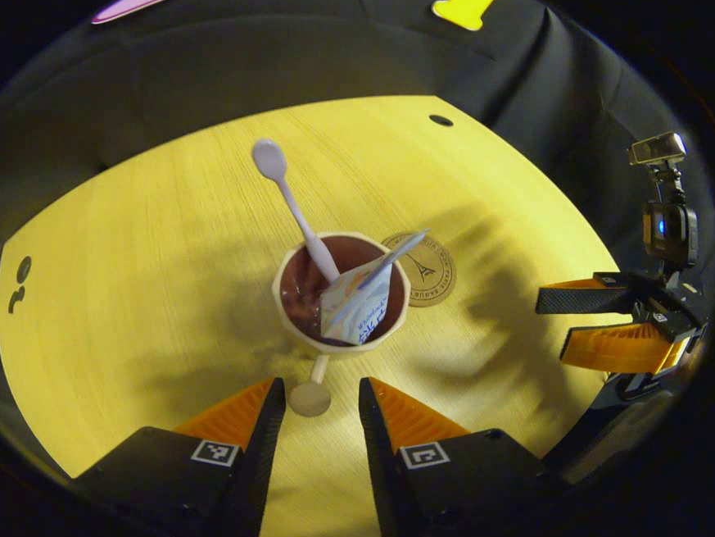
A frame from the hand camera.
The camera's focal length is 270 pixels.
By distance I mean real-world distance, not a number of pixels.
* **distance from the spot at pixel x=289, y=162 to the spot at pixel x=146, y=164:** 24 centimeters.
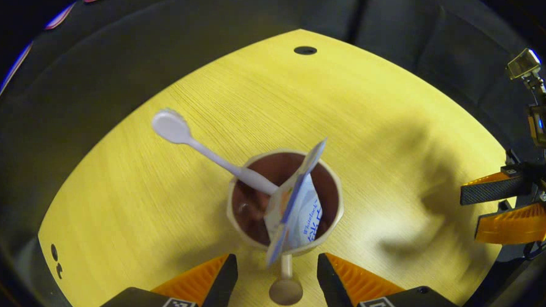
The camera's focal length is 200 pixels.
* **distance from the spot at pixel x=247, y=60 to the spot at pixel x=392, y=147:** 34 centimeters.
